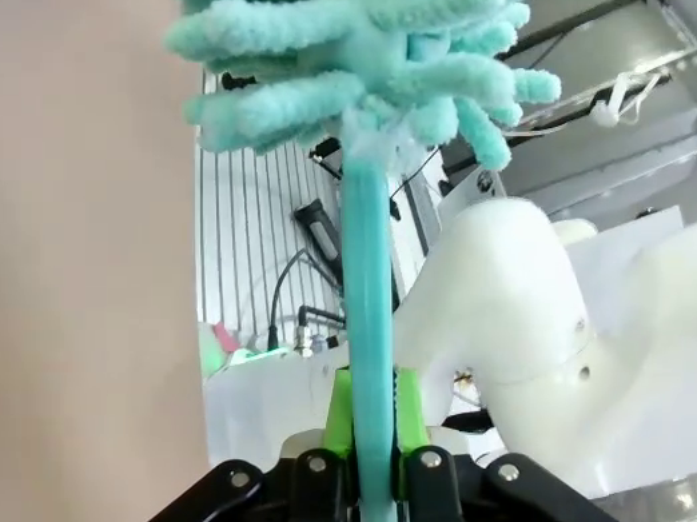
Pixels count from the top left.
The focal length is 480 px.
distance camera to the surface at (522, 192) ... 2.897 m
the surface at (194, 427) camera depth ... 0.318 m
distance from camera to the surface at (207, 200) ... 0.648 m
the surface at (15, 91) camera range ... 0.272 m
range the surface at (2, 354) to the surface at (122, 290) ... 0.105 m
